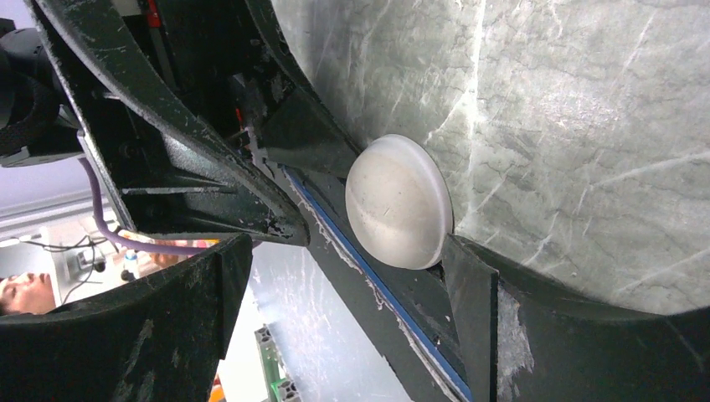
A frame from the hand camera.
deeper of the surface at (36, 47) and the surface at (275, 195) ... The surface at (36, 47).
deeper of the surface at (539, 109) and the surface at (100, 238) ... The surface at (100, 238).
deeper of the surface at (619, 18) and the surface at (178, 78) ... The surface at (178, 78).
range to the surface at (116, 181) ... 0.147 metres.
